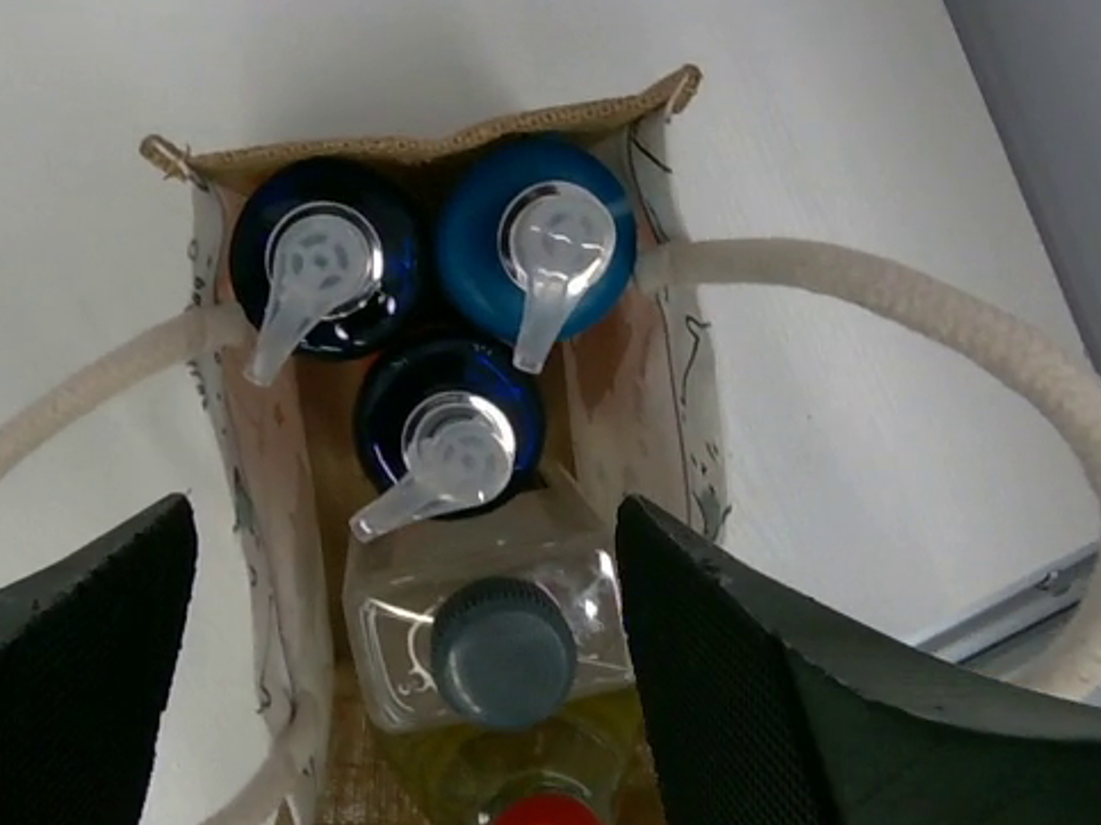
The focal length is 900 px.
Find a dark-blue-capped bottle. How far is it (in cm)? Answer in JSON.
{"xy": [329, 270], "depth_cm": 19.8}
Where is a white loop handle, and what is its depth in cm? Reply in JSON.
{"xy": [999, 342], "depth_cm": 14.8}
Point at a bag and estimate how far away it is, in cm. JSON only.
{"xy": [630, 388], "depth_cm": 28.2}
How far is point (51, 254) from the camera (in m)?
0.365
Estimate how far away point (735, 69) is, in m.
0.366
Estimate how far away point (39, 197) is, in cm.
36.1
